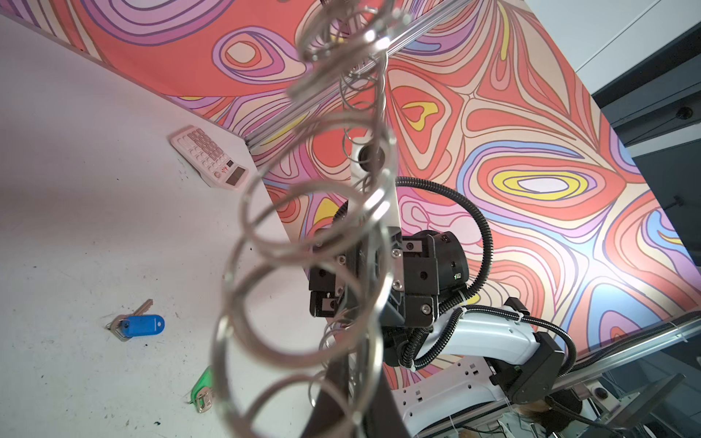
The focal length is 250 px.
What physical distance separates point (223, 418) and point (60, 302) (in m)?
0.215

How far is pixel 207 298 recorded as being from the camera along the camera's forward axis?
1.270 feet

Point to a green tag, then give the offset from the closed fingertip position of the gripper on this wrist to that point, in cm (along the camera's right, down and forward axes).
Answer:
(203,382), offset (-19.5, 15.4, 22.6)

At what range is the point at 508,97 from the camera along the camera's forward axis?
2.342 ft

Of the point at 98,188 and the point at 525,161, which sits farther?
the point at 525,161

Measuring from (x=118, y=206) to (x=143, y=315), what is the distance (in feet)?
0.467

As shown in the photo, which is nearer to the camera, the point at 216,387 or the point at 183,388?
the point at 183,388

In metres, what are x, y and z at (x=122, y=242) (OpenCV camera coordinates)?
(-0.293, 0.032, 0.312)

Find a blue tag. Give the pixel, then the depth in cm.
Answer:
(142, 325), 28.3 cm

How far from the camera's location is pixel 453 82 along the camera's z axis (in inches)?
29.44

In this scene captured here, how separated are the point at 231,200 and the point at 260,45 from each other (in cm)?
34.7

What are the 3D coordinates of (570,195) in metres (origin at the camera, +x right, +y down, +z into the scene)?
(0.603, -0.052, 0.676)

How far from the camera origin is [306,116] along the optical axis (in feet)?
2.701

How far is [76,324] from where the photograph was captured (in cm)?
23.9

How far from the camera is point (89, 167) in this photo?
1.042ft

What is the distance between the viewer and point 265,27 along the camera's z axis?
54.9cm

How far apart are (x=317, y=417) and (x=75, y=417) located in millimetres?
300

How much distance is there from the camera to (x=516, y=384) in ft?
1.148

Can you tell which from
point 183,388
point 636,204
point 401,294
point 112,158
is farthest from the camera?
point 636,204
